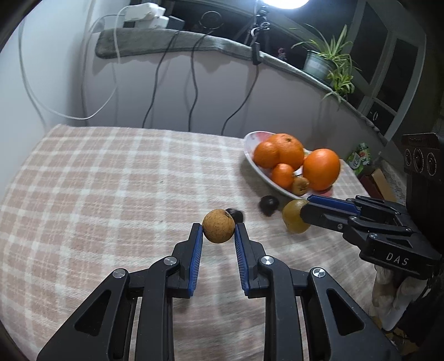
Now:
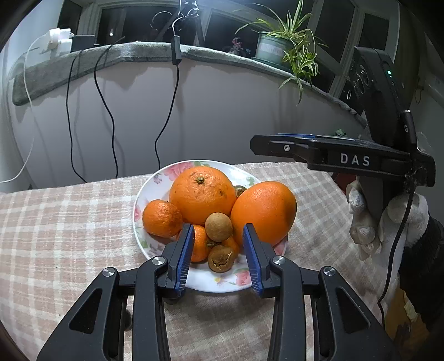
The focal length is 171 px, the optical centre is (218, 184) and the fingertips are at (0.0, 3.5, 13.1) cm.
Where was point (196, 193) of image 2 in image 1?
[288, 145]
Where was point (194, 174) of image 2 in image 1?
[284, 136]
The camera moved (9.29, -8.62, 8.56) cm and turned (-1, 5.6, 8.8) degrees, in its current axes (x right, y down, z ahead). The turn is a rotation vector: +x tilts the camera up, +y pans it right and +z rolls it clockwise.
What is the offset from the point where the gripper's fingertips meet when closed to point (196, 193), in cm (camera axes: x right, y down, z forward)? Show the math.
Same point in image 1: (288, 145)
Lens distortion: too large to triangulate
Depth by eye ≈ 16.3 cm
Right of the camera = (x - centre x) * depth / focal length = (196 - 218) * 16.3 / 171 = -2.1 cm
Down from the camera = (y - centre y) * depth / focal length = (193 - 184) * 16.3 / 171 = 0.9 cm
Offset = (right, down, depth) - fingertips = (-2.1, 0.9, 16.3) - (0.0, 3.5, 13.1) = (-2.1, -2.6, 3.2) cm
Would the fingertips close on that exact spot? no
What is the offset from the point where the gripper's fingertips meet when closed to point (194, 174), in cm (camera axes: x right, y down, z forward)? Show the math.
Same point in image 1: (284, 136)
Lens distortion: too large to triangulate
Depth by eye ≈ 17.6 cm
Right of the camera = (x - centre x) * depth / focal length = (194 - 218) * 17.6 / 171 = -2.5 cm
Down from the camera = (y - centre y) * depth / focal length = (174 - 184) * 17.6 / 171 = -1.0 cm
Offset = (right, down, depth) - fingertips = (-2.5, -1.0, 17.6) - (0.0, 3.5, 13.1) = (-2.5, -4.5, 4.5) cm
Would the fingertips close on that exact spot? no
